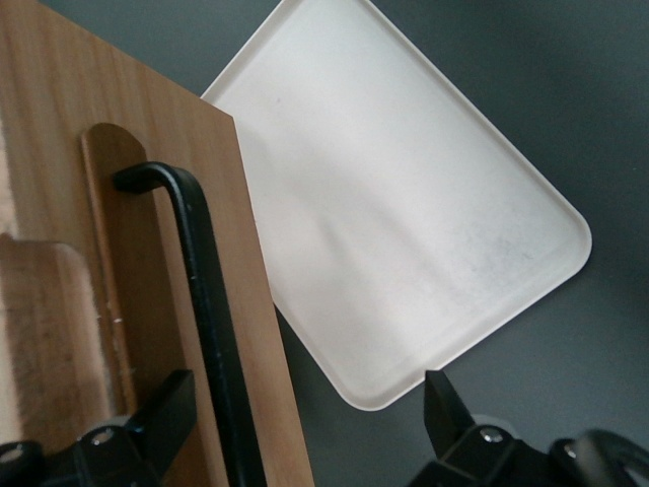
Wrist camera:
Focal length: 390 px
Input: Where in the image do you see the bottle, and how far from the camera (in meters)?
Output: I can't answer that: there isn't a bottle in the photo.
Input: How far from the camera would you say the spot at 577,216 is?
Output: The spot at 577,216 sits about 0.319 m away.
Input: For the spot at 178,464 and the spot at 326,182, which is farther from the camera?
Output: Probably the spot at 326,182.
Input: At which pixel can you see a handle, and how far away, in meters?
Output: 209,304, 0.136 m
